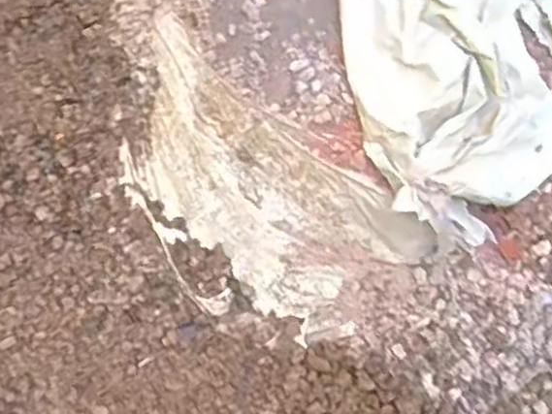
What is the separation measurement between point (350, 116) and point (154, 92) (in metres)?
0.465

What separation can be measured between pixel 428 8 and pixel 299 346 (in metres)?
0.716

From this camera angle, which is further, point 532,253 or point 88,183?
point 88,183

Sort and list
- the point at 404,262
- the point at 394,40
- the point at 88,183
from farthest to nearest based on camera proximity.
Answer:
the point at 88,183 > the point at 404,262 > the point at 394,40

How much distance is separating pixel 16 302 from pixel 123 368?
0.267 m

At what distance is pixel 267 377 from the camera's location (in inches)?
55.35

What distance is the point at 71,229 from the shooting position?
1537 mm

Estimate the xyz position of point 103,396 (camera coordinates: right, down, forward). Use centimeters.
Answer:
(-34.6, 38.0, 143.5)

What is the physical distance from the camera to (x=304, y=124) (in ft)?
4.420

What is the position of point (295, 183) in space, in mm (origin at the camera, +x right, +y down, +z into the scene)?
(41, -49, 1416)

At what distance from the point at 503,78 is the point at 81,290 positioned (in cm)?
99.3

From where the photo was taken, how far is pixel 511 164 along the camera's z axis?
1.315m

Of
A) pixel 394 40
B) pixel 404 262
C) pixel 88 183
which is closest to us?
pixel 394 40

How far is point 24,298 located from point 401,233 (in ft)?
2.633

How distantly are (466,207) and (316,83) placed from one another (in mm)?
385

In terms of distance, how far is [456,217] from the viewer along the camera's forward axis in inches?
50.98

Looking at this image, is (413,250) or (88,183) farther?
(88,183)

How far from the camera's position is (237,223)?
144.3 cm

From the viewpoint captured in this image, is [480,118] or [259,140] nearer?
[480,118]

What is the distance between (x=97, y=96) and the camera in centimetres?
154.5

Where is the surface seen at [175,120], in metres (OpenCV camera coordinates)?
(-0.214, -0.186, 1.467)

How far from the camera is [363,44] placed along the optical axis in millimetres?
1341

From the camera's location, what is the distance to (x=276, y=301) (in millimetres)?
1421
